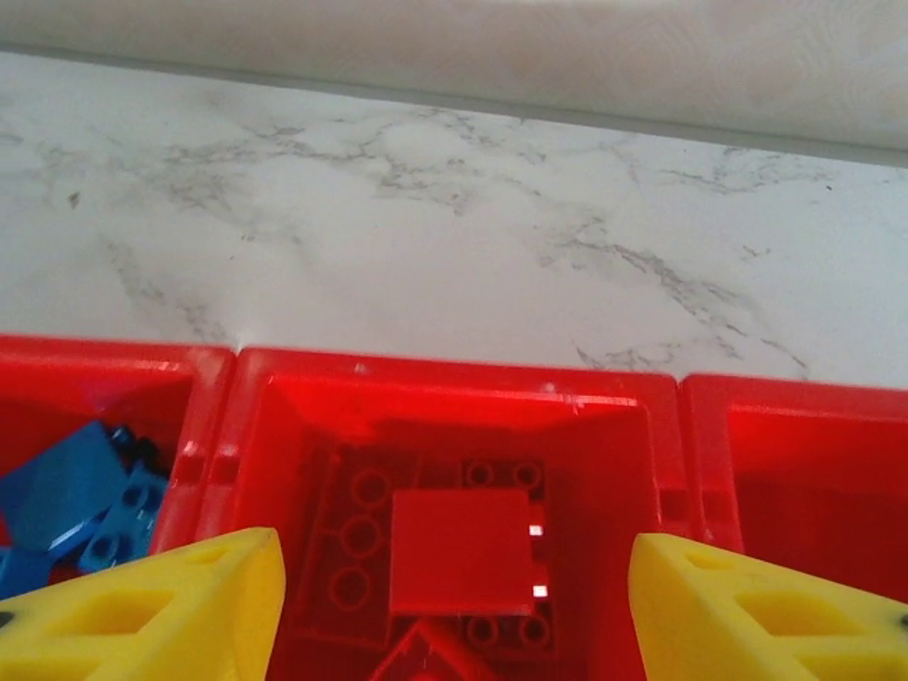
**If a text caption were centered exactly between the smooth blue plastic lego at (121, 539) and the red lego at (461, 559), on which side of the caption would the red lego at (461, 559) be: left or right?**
right

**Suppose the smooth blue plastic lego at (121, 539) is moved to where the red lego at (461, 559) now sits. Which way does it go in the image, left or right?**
right

